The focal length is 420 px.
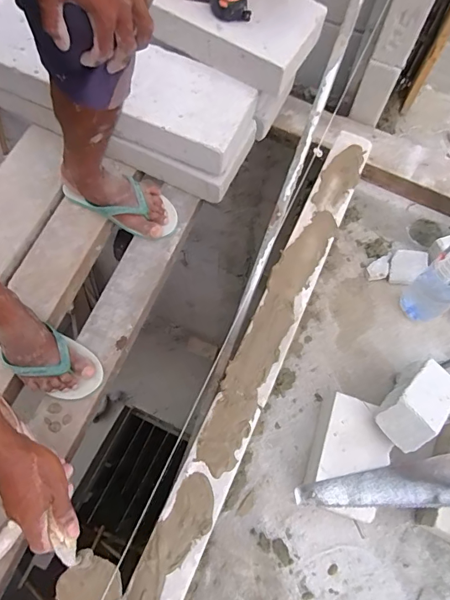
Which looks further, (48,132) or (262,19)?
(48,132)

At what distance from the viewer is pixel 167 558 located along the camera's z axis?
54.8cm

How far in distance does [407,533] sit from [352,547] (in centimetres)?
10.2

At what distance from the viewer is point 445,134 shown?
1.154 meters

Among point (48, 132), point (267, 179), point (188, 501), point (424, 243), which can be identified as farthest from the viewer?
point (267, 179)

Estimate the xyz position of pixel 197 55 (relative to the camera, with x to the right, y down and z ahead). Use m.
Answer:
(-0.059, -0.505, 0.875)

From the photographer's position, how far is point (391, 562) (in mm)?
740

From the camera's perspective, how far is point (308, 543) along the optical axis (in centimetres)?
75.1

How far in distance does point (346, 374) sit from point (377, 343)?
10.0 cm

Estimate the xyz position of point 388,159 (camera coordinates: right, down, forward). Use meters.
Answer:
(0.402, -0.344, 1.046)

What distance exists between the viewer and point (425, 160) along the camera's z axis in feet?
3.501

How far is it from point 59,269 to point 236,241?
139.5 centimetres

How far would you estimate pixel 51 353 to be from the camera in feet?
2.464

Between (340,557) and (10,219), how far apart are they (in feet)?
3.077

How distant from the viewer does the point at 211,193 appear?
0.900 meters

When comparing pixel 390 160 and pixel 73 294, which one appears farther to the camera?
pixel 390 160

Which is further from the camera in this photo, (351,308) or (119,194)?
(351,308)

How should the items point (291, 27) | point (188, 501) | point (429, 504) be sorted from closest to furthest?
point (188, 501) → point (429, 504) → point (291, 27)

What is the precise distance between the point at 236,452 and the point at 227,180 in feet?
1.875

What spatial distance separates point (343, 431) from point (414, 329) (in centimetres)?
31.6

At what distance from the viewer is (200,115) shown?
2.711 ft

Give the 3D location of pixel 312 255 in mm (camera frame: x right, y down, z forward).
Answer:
(156, -79, 758)

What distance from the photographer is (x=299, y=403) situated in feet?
2.788
